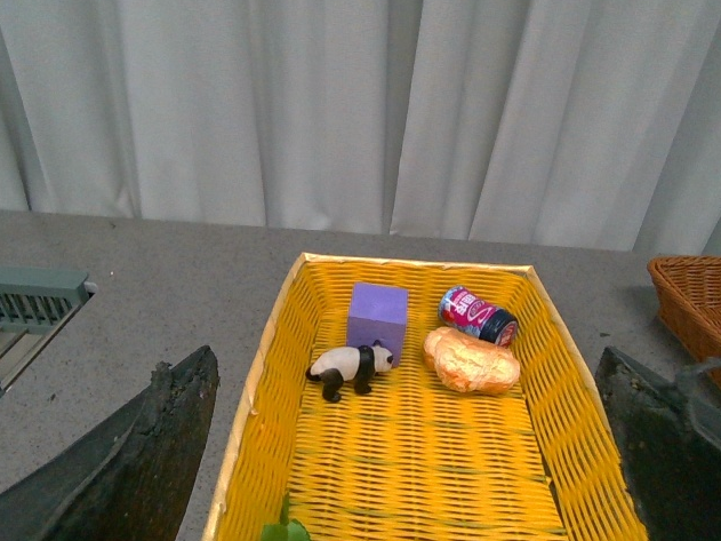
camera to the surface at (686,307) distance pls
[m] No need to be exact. 0.49 m
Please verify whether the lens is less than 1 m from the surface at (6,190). Yes
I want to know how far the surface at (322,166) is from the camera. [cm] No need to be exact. 68 cm
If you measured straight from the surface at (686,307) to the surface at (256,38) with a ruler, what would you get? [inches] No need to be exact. 24 in
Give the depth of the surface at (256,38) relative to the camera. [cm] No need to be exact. 60 cm
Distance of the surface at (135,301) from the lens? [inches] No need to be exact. 22 in
